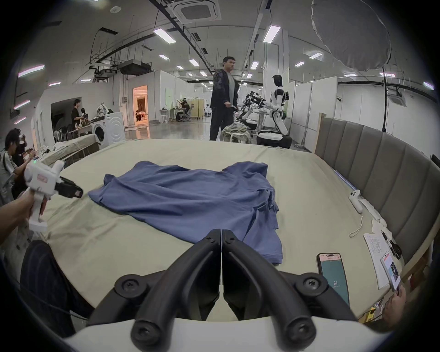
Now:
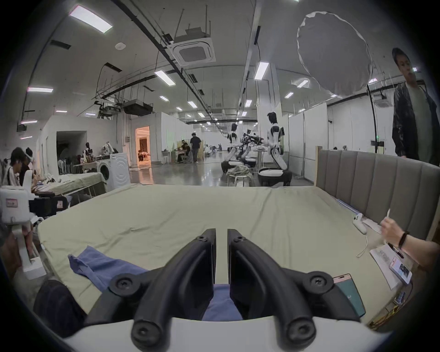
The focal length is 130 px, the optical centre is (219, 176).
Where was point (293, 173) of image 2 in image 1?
[293, 140]
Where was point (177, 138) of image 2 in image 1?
[177, 96]
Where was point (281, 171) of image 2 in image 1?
[281, 136]
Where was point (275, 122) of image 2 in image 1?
[280, 85]
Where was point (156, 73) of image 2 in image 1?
[155, 31]
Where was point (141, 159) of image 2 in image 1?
[138, 118]
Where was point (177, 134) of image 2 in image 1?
[177, 93]
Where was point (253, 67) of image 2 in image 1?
[263, 30]
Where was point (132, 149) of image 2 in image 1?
[129, 109]
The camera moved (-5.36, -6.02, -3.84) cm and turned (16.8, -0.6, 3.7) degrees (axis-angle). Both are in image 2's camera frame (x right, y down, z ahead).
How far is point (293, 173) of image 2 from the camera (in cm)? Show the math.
In image 1: (293, 140)
Lens distortion: too large to triangulate
Depth by eye ≈ 360.6 cm
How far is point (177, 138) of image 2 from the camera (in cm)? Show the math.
In image 1: (177, 96)
Lens distortion: too large to triangulate
Depth by eye ≈ 806.2 cm
